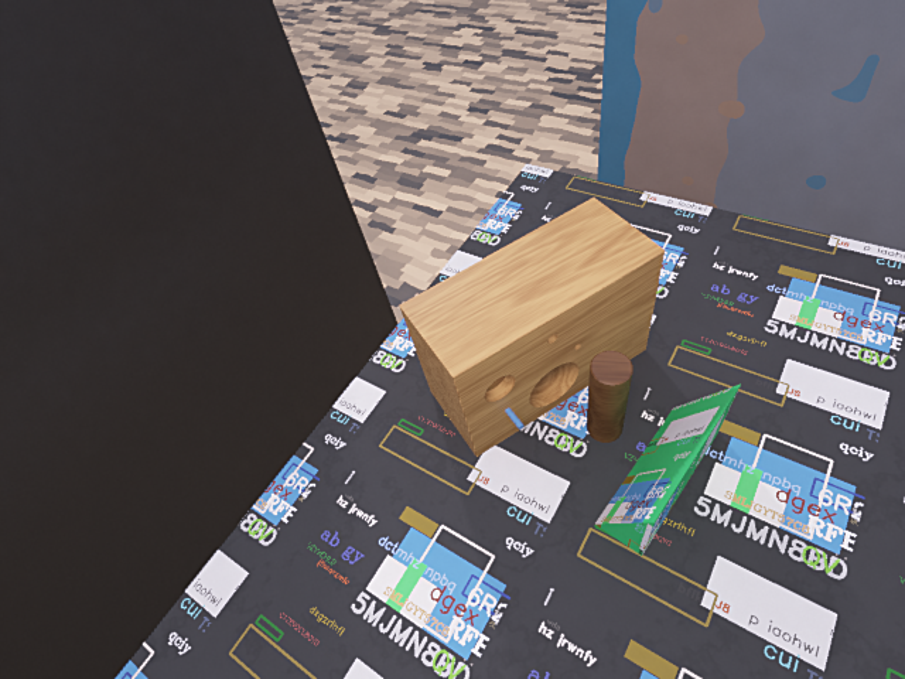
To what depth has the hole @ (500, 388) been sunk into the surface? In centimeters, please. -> 1
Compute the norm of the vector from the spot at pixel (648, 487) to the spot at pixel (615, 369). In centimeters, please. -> 8
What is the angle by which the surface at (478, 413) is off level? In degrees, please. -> 90
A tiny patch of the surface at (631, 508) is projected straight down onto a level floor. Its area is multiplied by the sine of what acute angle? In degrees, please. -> 28
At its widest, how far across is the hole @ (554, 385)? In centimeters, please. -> 5
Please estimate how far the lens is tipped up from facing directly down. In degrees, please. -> 38
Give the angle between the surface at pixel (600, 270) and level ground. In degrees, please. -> 0
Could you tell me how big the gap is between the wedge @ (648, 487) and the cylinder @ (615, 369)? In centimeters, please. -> 2
